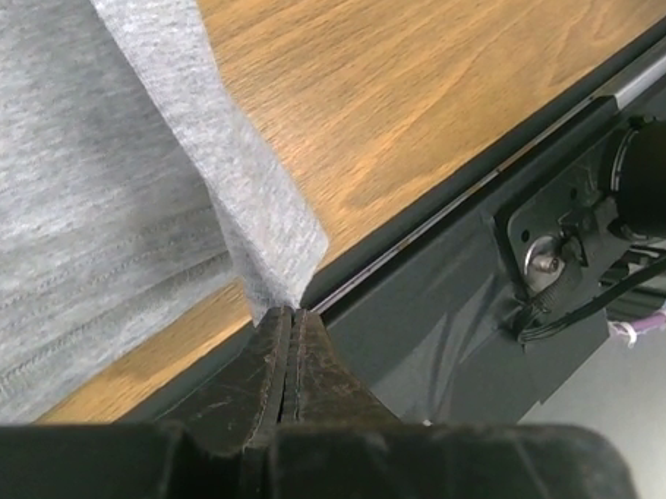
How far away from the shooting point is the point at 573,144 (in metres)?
0.303

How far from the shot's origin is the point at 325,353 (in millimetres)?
109

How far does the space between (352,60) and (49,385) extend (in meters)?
0.159

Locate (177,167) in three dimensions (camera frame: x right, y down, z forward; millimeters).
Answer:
(-53, -28, 193)

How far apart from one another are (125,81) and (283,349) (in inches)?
4.50

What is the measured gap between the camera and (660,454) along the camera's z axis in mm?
403

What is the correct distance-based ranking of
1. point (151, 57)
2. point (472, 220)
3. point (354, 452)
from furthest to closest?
point (472, 220) > point (151, 57) > point (354, 452)

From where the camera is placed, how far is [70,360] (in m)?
0.183

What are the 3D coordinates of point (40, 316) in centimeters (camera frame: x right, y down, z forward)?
(-9.2, 2.1, 17.6)

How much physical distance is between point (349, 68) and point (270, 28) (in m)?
0.036

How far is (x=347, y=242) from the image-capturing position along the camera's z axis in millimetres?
235

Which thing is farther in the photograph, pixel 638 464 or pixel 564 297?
pixel 638 464

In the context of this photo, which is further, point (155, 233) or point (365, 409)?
point (155, 233)

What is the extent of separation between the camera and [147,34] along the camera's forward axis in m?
0.170

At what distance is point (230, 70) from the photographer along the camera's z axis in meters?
0.197

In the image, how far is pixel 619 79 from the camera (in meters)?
0.319

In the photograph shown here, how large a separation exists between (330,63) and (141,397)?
141mm

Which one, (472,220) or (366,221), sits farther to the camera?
(472,220)

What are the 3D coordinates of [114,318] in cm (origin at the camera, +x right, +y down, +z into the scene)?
(-7.3, 2.3, 18.8)

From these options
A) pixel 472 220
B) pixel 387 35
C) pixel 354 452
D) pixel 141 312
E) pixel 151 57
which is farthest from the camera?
pixel 472 220

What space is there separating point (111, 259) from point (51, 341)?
32mm

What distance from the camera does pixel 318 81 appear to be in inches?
8.54

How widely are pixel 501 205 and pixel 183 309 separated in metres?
0.163
